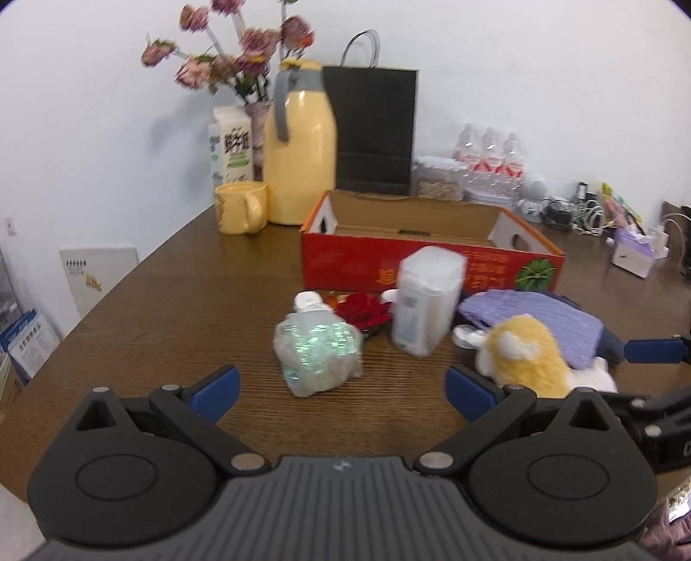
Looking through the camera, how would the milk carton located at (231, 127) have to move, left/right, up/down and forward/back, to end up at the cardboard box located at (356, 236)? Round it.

right: 24 cm, then down: 28 cm, then back: 25 cm

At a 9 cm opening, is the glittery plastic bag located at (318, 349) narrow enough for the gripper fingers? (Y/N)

Y

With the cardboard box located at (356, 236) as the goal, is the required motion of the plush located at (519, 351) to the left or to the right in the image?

left

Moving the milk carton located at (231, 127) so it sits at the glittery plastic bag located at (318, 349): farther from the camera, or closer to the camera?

closer

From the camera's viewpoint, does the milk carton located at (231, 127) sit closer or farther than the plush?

farther

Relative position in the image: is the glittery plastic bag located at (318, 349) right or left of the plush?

left

